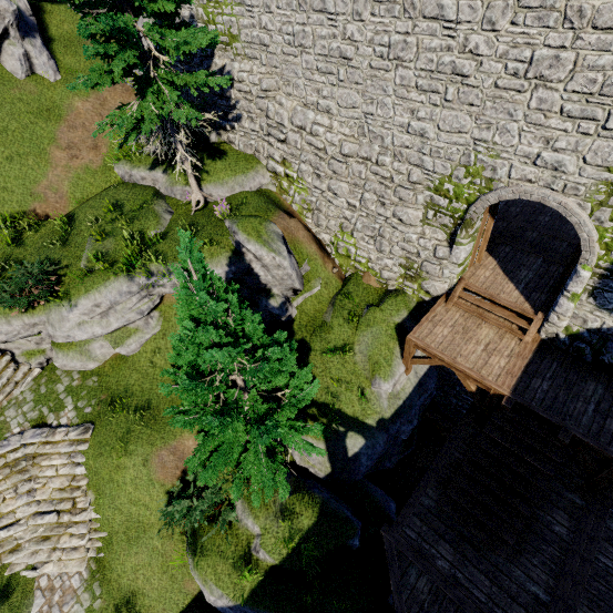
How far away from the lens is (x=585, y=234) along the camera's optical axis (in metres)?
8.09

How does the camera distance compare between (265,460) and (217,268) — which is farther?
(217,268)

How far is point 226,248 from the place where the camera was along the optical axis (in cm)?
1201

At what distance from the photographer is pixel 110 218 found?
45.7 ft

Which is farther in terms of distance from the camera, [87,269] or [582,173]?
[87,269]

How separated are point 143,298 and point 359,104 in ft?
30.9

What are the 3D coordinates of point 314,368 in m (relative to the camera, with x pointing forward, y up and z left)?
(12.42, -2.14, -0.30)

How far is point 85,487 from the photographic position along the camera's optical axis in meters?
11.4

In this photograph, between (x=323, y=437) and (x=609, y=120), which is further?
(x=323, y=437)

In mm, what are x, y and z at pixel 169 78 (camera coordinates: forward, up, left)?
(10780, 6944, 4148)

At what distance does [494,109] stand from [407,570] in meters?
11.5

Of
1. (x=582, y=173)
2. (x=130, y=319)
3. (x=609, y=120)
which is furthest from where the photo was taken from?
(x=130, y=319)

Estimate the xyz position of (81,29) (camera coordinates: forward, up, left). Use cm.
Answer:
(869, 674, 544)

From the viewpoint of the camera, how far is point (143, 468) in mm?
11087

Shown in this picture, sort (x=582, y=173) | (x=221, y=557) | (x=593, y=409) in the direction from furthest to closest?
1. (x=221, y=557)
2. (x=593, y=409)
3. (x=582, y=173)

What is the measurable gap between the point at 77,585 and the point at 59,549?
1.19m

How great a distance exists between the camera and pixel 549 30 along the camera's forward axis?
6498mm

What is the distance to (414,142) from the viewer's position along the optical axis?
32.7 ft

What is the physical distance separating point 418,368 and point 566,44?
9.91 meters

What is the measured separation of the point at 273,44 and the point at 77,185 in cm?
1035

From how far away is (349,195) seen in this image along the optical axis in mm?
12469

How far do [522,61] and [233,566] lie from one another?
1415 cm

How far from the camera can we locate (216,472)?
882 cm
